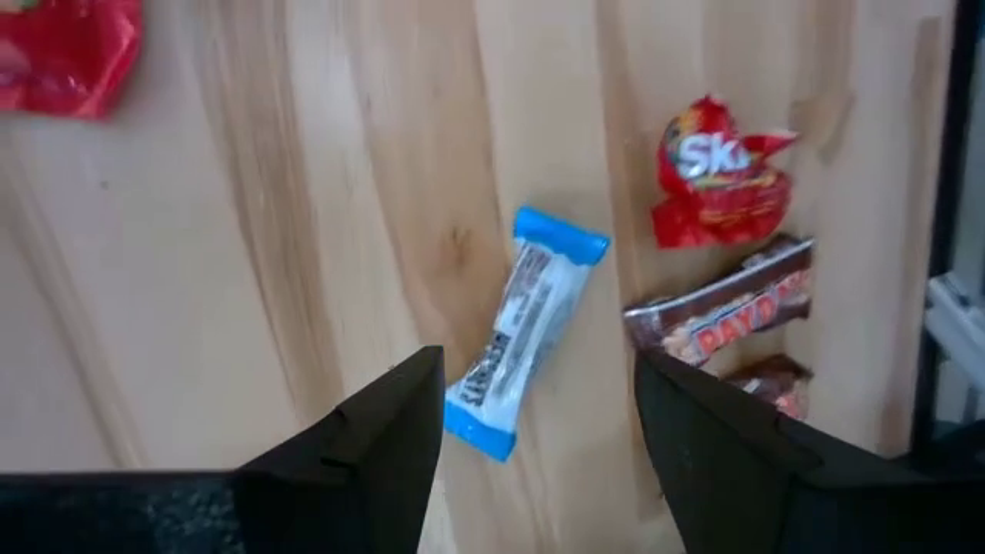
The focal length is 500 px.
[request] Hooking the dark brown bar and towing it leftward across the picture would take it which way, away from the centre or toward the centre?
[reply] toward the centre
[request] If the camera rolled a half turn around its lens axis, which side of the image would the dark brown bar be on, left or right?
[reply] left
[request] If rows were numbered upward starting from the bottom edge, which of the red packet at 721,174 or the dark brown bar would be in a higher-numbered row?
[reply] the red packet
